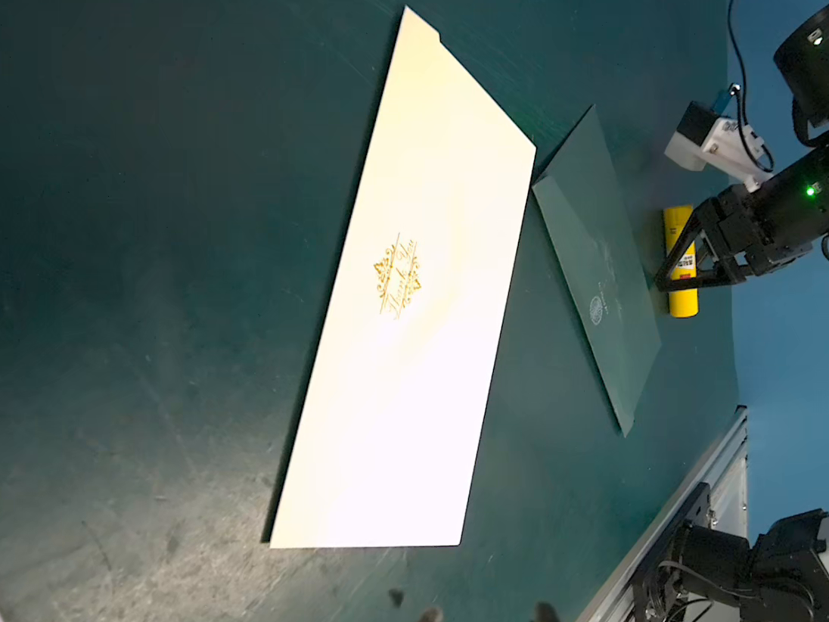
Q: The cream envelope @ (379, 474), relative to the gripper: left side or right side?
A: left
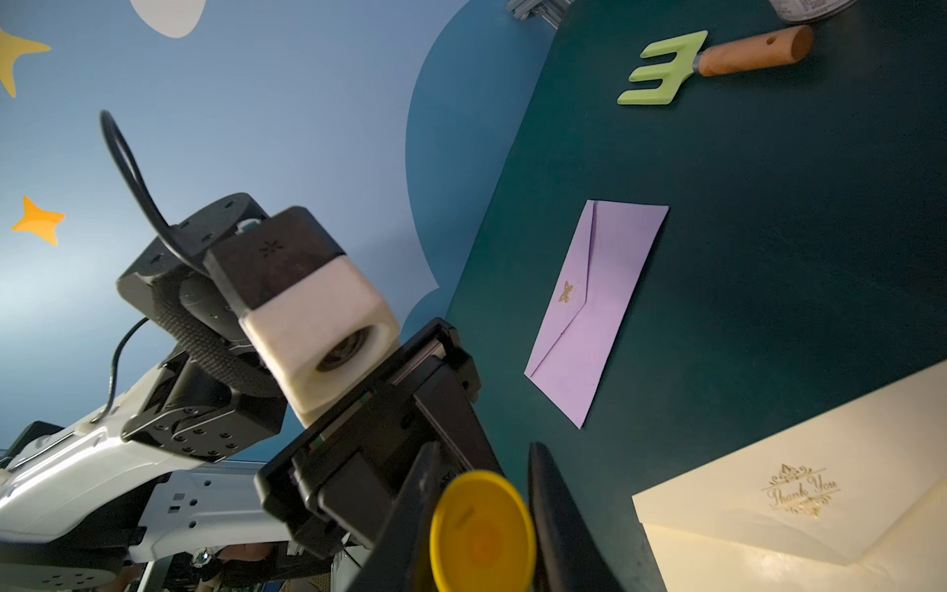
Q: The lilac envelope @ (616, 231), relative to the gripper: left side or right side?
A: right
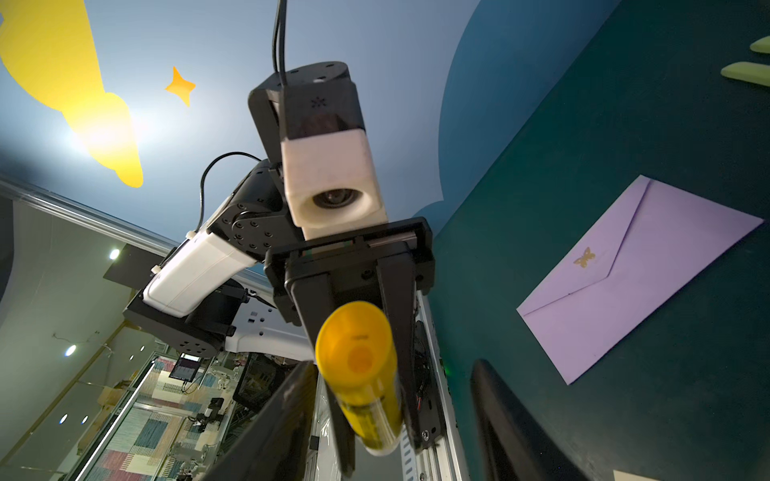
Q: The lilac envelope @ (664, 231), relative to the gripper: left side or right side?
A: right
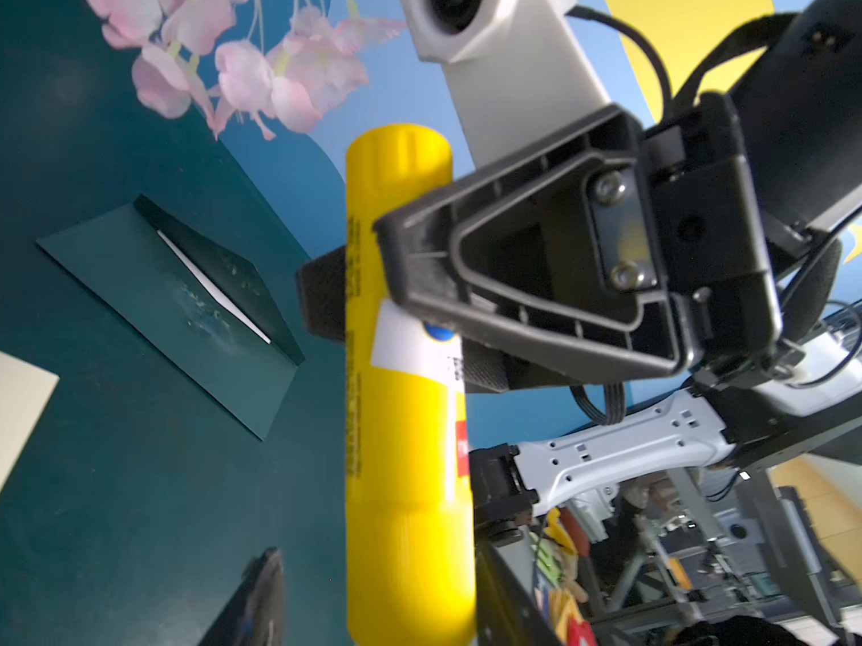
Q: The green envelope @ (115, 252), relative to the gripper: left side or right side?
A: left
